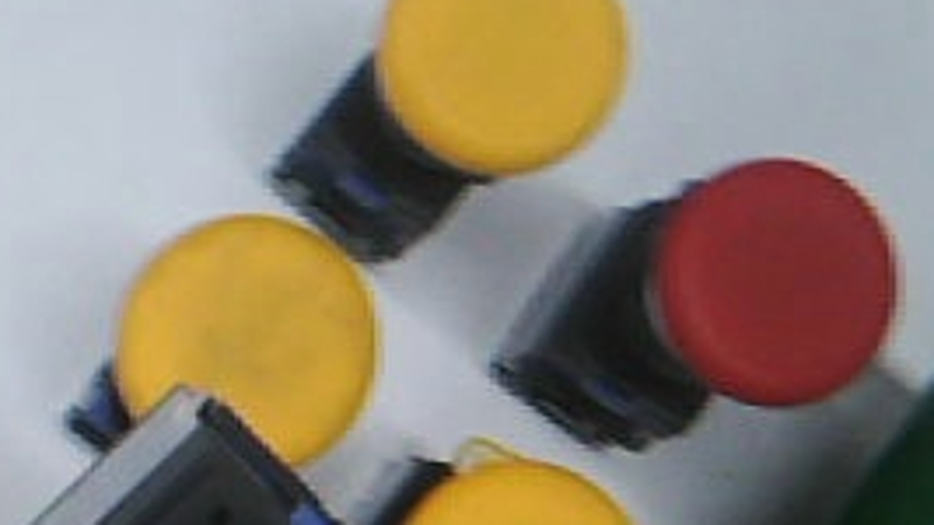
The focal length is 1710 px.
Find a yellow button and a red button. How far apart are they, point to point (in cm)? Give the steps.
Yellow button: pixel (501, 61), depth ≈ 25.4 cm
Red button: pixel (774, 264), depth ≈ 25.7 cm
Gap across the image ≈ 5.1 cm
Depth gap = 25.7 − 25.4 = 0.3 cm
Straight-line distance = √(gap across the image² + depth gap²) = √(5.1² + 0.3²) = 5.1 cm
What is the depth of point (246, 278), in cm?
24.5
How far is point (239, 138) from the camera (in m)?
0.33
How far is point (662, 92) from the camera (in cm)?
34.1
